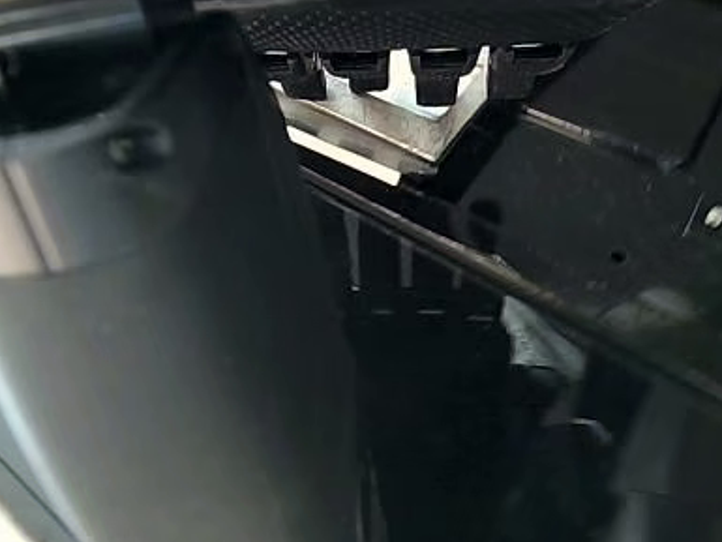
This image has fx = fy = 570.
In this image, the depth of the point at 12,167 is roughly 4.4 cm.
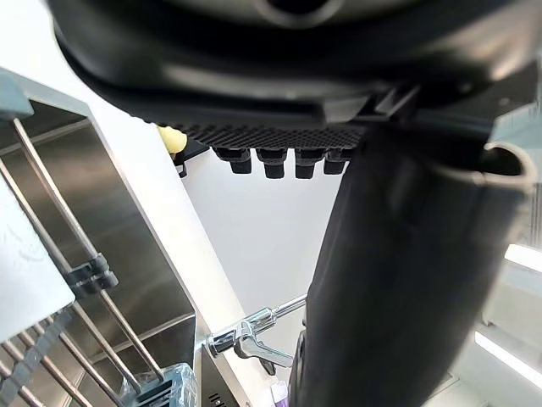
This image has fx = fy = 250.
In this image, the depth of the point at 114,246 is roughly 38.5 cm.
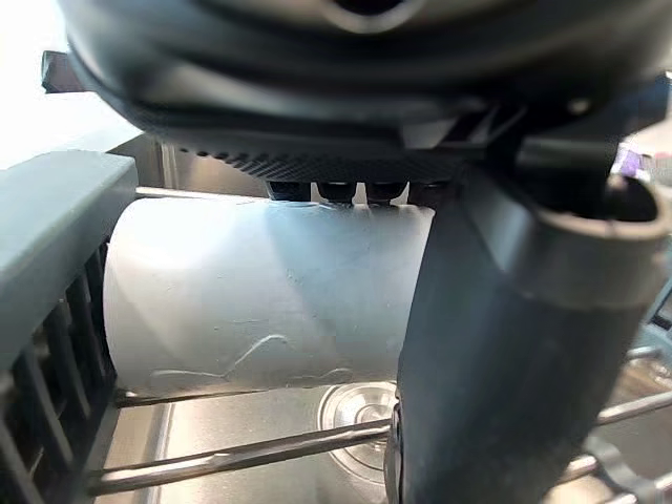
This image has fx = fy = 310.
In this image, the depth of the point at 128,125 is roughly 31.3 cm.
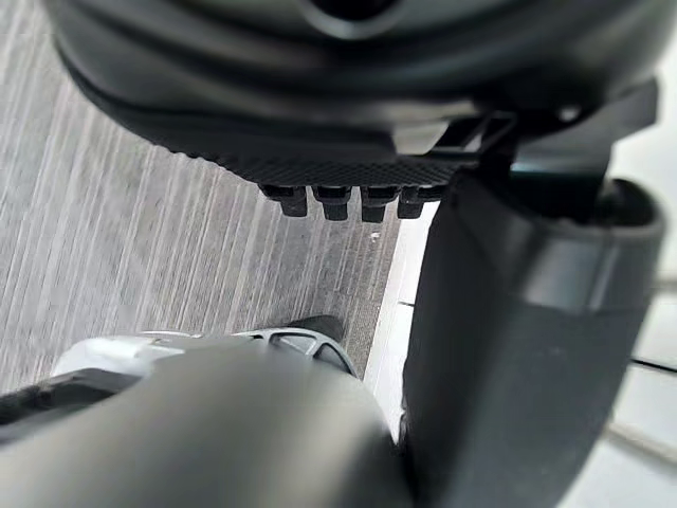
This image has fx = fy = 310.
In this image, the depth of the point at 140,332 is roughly 54.2 cm.
